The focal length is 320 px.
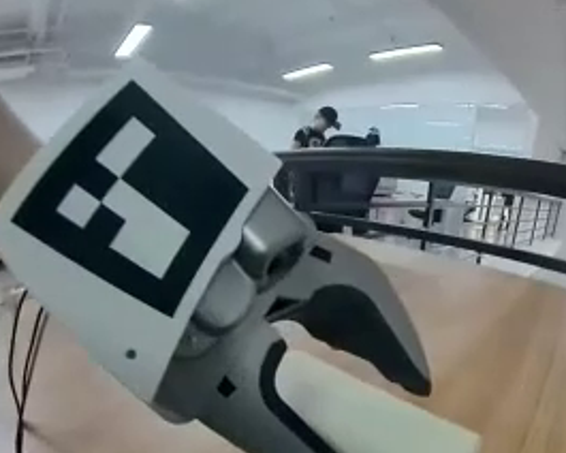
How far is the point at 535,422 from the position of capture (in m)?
0.162

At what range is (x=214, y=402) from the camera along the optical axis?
0.123 m

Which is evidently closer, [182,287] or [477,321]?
[182,287]

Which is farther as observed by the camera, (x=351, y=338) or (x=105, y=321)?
(x=351, y=338)

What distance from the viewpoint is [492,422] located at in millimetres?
173

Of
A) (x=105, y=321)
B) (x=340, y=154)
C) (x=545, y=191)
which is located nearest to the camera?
(x=105, y=321)

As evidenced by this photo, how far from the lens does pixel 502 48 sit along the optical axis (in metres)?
2.540

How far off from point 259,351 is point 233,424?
33 mm

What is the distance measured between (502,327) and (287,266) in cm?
34.9

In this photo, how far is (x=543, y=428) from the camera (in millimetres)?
152

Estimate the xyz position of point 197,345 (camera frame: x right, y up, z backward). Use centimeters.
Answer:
(-3.4, -4.3, -12.3)

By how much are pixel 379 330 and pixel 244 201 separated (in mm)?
102

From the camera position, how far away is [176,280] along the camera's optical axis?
0.112 m

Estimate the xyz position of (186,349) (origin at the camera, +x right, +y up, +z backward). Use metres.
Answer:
(-0.038, -0.044, -0.121)

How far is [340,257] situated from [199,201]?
7.9 centimetres

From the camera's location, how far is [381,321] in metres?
0.165

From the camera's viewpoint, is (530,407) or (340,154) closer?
(530,407)

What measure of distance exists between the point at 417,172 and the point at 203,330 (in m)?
0.887

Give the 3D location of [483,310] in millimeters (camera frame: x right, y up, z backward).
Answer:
(284, -109, -392)

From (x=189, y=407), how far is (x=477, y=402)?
0.221 metres

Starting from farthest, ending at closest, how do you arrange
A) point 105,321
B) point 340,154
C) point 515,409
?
point 340,154 > point 515,409 > point 105,321

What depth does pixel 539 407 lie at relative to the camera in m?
0.177

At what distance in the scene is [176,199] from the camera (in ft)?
0.389
